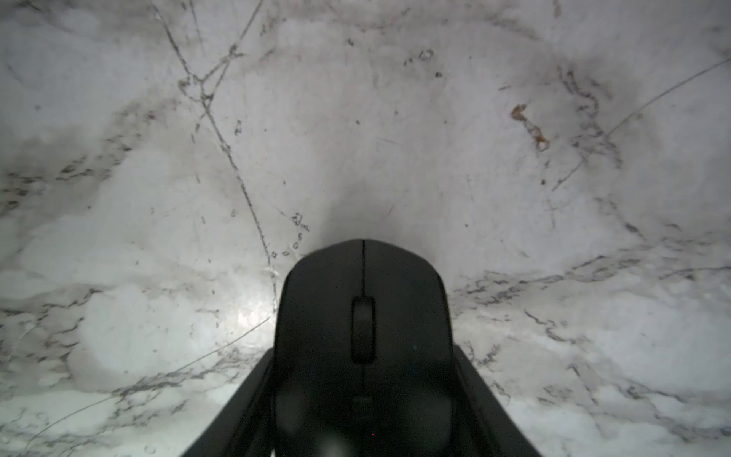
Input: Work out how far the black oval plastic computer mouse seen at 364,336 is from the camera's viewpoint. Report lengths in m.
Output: In camera coordinates, the black oval plastic computer mouse seen at 364,336 has a depth of 0.082 meters.
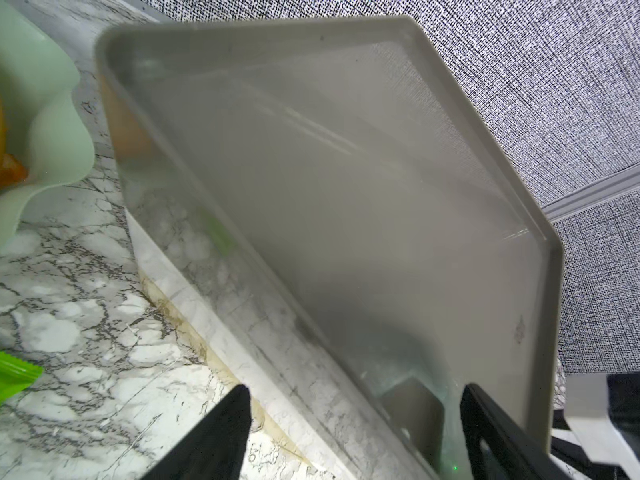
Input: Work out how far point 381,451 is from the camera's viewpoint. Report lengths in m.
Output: In camera coordinates, point 381,451 has a depth of 0.090 meters.
